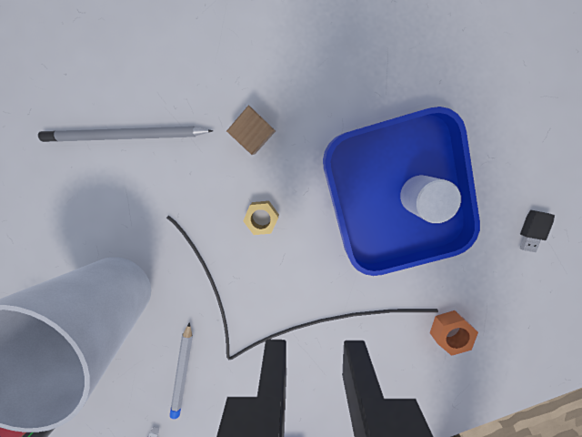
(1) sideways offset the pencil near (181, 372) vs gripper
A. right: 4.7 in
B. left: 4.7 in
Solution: B
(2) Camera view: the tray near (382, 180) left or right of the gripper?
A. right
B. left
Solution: A
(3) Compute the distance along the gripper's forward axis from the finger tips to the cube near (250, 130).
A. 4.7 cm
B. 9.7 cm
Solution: B
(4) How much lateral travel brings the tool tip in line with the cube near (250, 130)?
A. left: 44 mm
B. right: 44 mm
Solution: A
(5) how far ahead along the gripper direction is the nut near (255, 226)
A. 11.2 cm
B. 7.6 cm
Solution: A
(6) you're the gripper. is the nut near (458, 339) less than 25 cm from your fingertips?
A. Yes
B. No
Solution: A
